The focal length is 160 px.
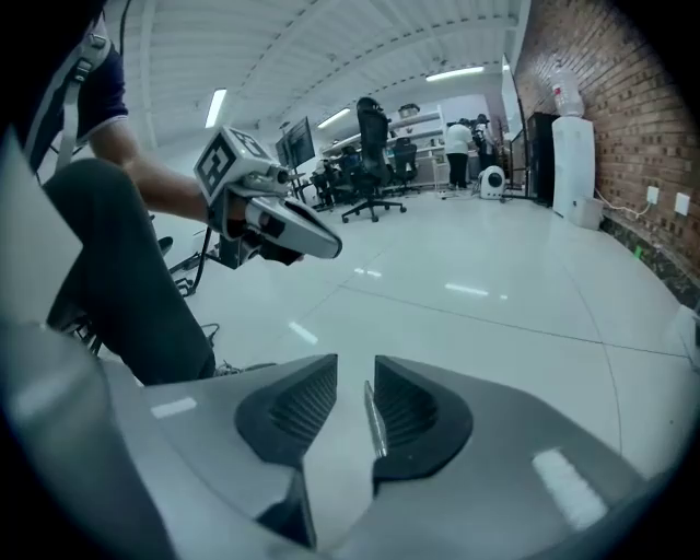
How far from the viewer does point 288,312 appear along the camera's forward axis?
1.659 feet

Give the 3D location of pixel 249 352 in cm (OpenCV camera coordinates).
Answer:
(-27.5, 20.5, 37.6)

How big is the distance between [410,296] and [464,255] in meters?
0.351

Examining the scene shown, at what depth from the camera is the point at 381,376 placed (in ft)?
0.335

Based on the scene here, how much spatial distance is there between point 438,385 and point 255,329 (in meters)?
0.530

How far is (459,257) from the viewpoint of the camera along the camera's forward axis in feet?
1.934

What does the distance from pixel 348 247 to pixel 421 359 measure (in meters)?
0.741

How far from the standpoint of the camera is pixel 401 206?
62.03 inches

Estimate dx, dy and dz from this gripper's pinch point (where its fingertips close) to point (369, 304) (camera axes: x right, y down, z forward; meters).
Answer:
(0.051, 0.029, 0.358)

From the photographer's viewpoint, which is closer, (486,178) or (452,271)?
(452,271)

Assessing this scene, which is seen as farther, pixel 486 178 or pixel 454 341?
pixel 486 178

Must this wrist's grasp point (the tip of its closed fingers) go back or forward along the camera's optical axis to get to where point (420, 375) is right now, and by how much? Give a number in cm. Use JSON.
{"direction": "back", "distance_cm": 2.9}

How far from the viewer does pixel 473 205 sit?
1.436 metres

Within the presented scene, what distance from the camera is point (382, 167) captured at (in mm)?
1342

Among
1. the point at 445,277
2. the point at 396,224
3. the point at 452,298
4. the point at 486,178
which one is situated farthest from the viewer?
the point at 486,178

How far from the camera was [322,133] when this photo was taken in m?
4.322

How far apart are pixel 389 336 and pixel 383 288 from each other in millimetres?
195

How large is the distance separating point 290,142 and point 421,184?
10.038 feet

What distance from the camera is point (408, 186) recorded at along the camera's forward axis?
363.9cm

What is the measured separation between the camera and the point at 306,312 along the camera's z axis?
48.9 centimetres

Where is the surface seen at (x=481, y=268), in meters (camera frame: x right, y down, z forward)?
(0.449, -0.026, 0.496)

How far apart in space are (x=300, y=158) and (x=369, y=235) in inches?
104.72

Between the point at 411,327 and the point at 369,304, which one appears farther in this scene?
the point at 369,304

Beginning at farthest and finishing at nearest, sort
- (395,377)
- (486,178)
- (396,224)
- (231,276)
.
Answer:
(486,178)
(396,224)
(231,276)
(395,377)

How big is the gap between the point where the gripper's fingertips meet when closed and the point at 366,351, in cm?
25.0

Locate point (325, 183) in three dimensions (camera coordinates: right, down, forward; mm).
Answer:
(-710, -2344, 3840)

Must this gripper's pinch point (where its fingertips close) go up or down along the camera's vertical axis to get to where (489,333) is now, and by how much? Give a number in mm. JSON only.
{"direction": "down", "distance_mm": 70}
